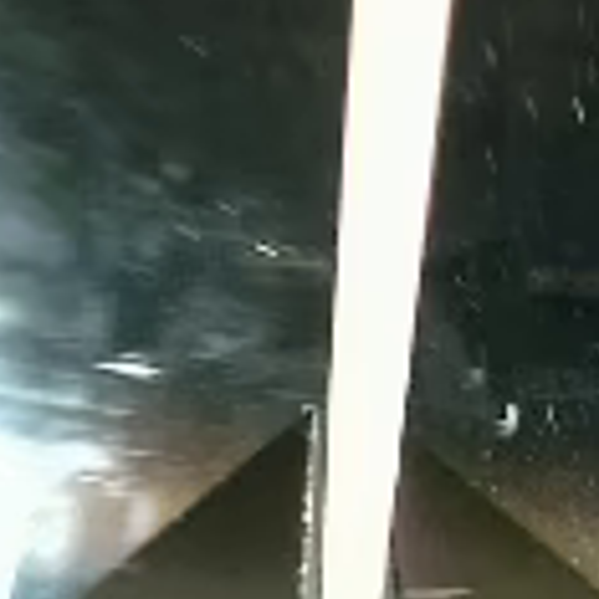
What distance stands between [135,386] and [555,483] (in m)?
0.09

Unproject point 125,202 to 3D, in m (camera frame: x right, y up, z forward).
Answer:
(-0.034, 0.019, 0.240)

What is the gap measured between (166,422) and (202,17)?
0.08 meters

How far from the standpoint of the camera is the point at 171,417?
24.9cm

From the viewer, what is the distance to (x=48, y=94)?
236mm

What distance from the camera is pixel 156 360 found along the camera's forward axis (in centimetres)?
24.7

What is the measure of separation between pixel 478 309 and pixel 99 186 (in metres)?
0.08

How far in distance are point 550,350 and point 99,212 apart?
3.64 inches

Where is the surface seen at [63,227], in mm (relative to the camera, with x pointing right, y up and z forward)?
(-47, 14, 242)

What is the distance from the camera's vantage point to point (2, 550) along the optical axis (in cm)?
25.8

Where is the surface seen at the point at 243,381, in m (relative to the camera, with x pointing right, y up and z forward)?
(-0.011, -0.016, 0.246)

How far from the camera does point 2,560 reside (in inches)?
10.18

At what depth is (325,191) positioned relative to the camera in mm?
237

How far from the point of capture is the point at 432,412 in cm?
24.5

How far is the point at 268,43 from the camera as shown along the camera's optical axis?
23.2cm

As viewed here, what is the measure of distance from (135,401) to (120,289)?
2.3 cm

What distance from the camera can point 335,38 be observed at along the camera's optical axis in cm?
23.1

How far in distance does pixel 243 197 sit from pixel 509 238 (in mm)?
52
